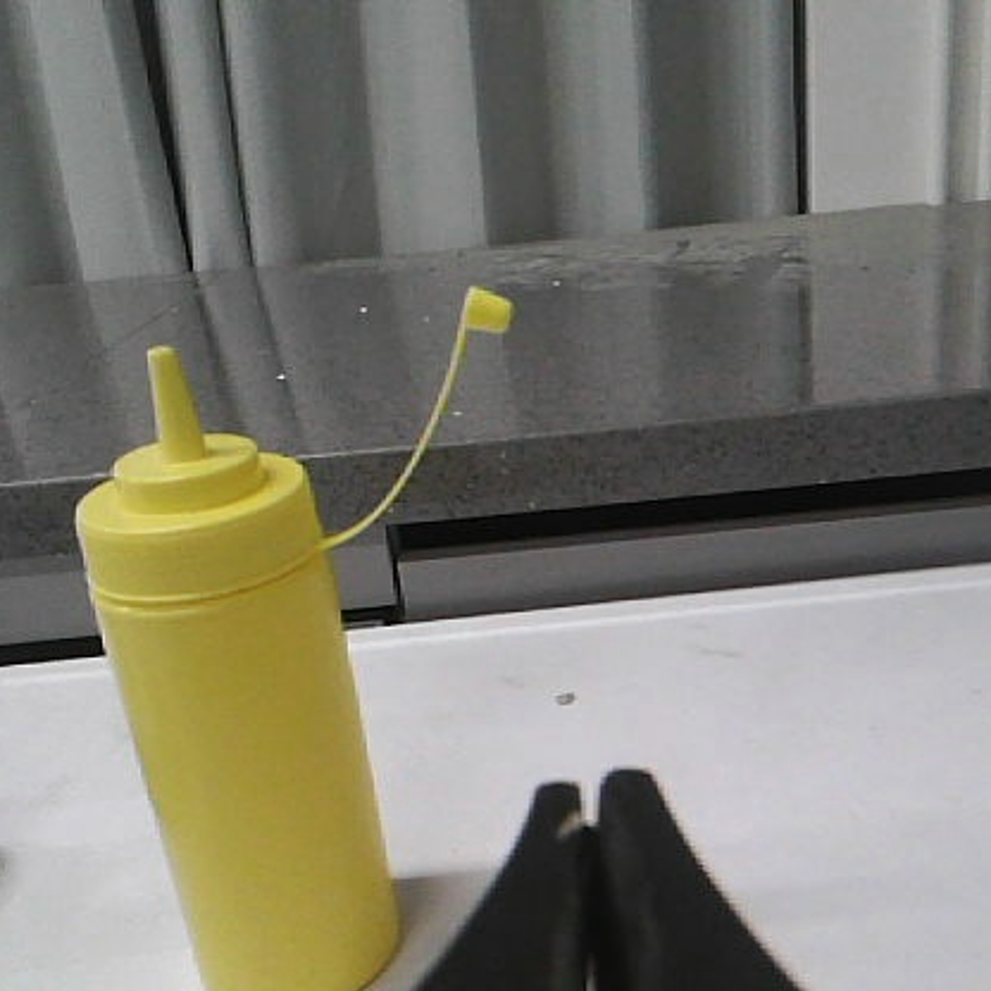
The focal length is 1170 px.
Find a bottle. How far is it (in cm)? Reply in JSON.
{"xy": [215, 601], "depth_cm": 28.5}
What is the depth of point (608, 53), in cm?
109.5
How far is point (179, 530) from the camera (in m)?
0.287
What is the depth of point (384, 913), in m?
0.359
